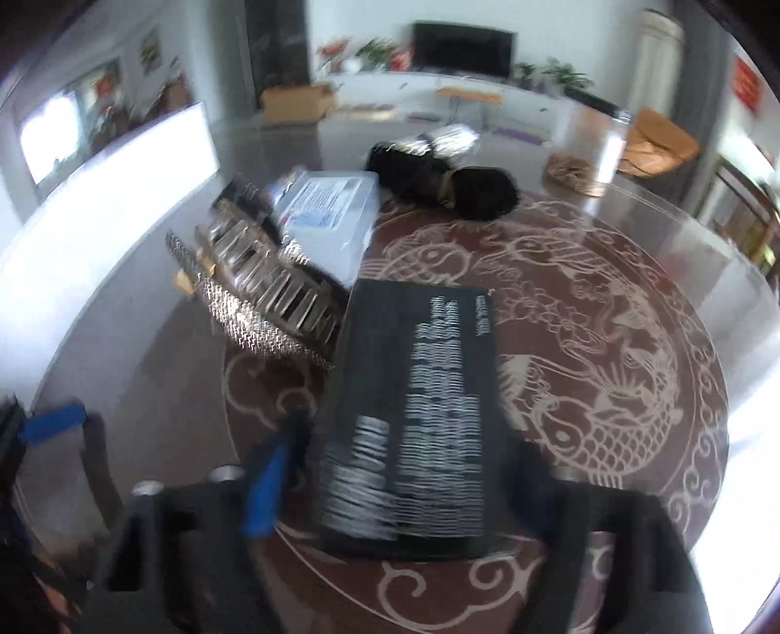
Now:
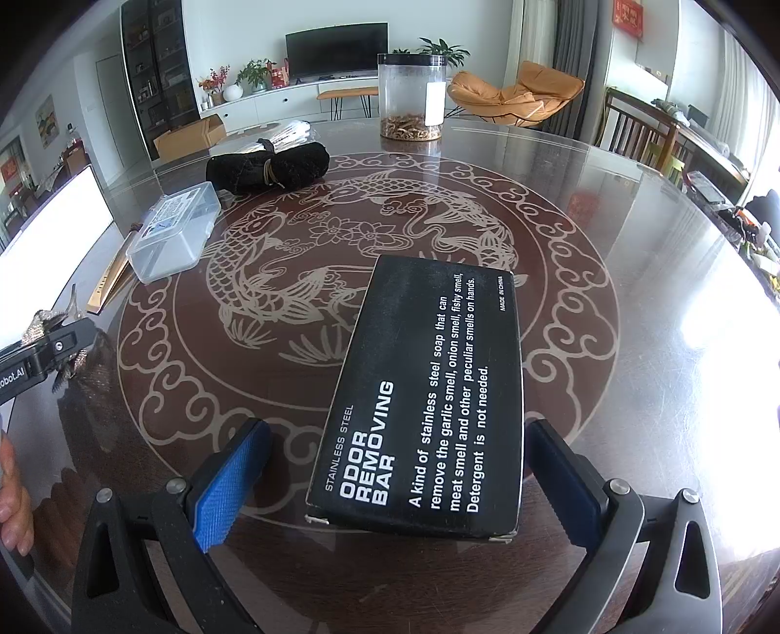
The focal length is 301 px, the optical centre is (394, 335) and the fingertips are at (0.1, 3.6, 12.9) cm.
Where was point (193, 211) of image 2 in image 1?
[359, 213]
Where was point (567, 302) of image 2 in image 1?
[702, 444]
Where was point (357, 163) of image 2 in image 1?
[534, 206]
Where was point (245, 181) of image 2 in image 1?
[420, 189]
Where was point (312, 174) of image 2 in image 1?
[501, 211]
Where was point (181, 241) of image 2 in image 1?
[344, 251]
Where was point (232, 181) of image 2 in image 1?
[401, 183]
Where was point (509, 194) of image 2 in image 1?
[672, 300]
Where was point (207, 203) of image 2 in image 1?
[372, 203]
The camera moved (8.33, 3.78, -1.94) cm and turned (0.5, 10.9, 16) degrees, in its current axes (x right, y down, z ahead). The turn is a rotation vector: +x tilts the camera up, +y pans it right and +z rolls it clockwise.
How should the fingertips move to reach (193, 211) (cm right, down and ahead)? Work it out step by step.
In image 1: (359, 213)
Lens distortion: too large to triangulate
Estimated depth: about 17.5 cm
Right of the camera: about -15.2 cm
Down from the camera: about -9.3 cm
From the fingertips = (right, down, depth) - fingertips = (-15.2, -9.3, 17.5) - (0.1, 3.6, 12.9) = (-15.3, -12.9, 4.6) cm
Would the fingertips close on that exact spot? no
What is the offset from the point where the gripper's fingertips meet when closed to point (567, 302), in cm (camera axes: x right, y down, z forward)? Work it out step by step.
In image 1: (702, 444)
Lens distortion: too large to triangulate
Estimated depth: about 16.1 cm
Right of the camera: about 10.5 cm
Down from the camera: about -2.0 cm
From the fingertips = (right, down, depth) - fingertips = (10.5, -2.0, 16.1) - (0.1, 3.6, 12.9) = (10.4, -5.6, 3.2) cm
Would the fingertips close on that exact spot? no
